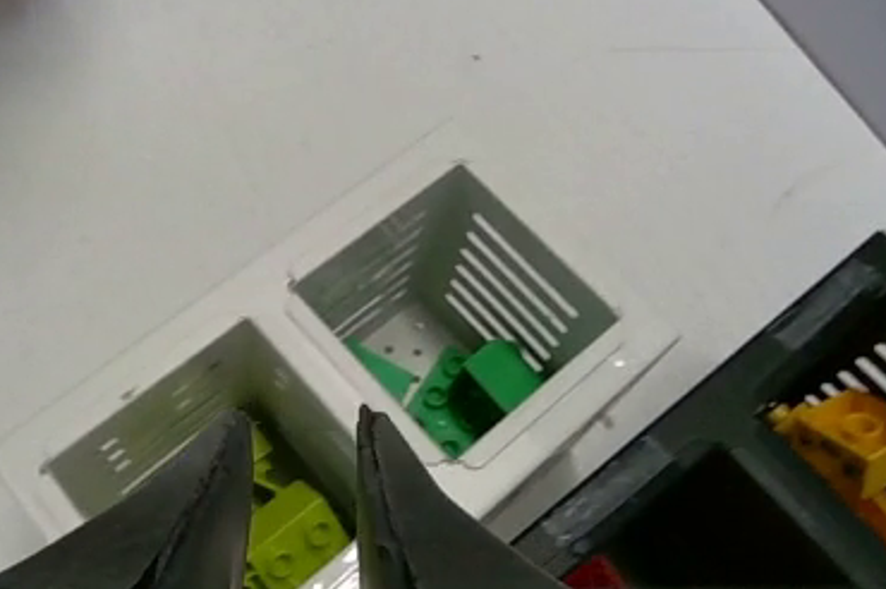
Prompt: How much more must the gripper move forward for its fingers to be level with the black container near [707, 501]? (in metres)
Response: approx. 0.067 metres

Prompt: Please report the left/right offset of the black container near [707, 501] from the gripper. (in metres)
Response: 0.124 metres right

